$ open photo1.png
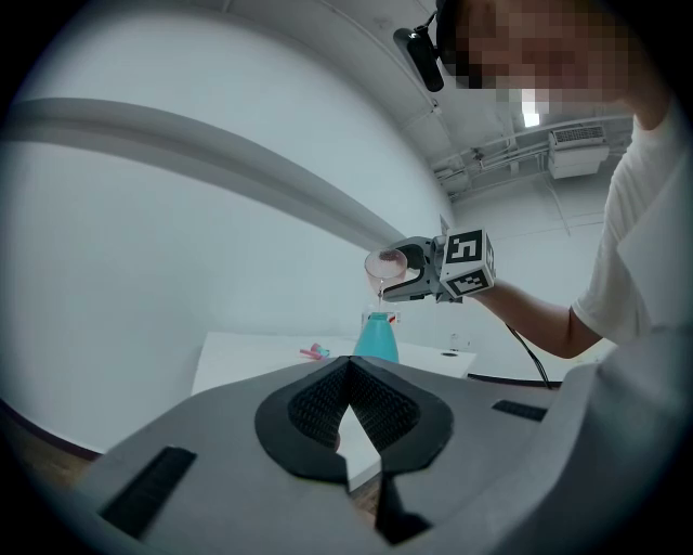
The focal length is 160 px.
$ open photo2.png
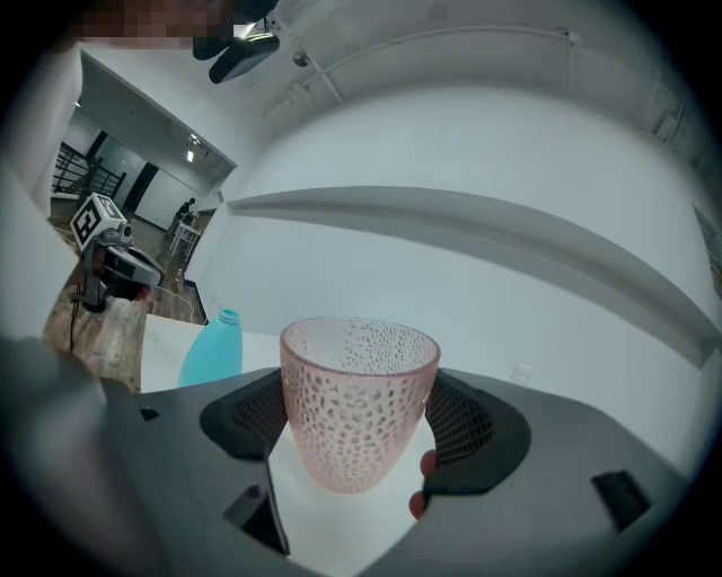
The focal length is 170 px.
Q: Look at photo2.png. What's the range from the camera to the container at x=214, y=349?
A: 15.0 centimetres
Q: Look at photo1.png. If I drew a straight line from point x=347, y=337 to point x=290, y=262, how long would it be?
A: 46.7 centimetres
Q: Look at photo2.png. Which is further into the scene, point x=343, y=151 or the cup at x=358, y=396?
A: Point x=343, y=151
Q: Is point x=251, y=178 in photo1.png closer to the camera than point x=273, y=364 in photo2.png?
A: No
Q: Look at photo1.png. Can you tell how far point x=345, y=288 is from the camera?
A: 95.0 centimetres
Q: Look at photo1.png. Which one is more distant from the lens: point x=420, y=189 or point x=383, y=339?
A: Point x=420, y=189
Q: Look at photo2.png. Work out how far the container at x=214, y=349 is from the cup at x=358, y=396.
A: 19.0 centimetres
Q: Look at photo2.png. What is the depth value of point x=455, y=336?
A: 53.7 centimetres
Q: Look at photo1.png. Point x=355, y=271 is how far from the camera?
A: 101.4 centimetres
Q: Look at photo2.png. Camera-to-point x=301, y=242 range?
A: 108.2 centimetres
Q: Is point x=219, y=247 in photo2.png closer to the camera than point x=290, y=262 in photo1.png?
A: No
